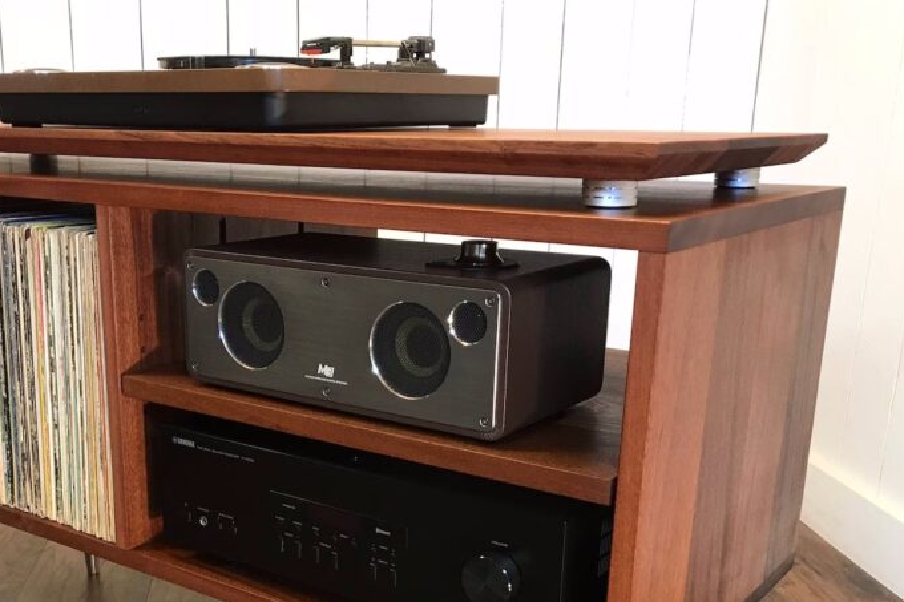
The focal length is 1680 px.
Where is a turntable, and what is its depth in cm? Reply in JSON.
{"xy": [254, 93], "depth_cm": 149.8}
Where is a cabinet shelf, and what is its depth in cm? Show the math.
Location: (503, 461)
Edge pixels: (122, 387), (617, 452)
Span in pixels = sqrt((617 - 122)^2 + (452 - 387)^2) = 499 px
Real span: about 42.4 cm
Distance = focal length * real span / span in pixels = 1680 * 42.4 / 499 = 142.7 cm
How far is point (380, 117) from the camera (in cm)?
159.6
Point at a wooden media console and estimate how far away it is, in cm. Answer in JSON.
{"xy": [616, 448], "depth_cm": 139.2}
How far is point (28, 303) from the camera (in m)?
1.67
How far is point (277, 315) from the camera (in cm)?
151.9
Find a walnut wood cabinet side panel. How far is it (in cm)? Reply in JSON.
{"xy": [711, 444], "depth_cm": 140.2}
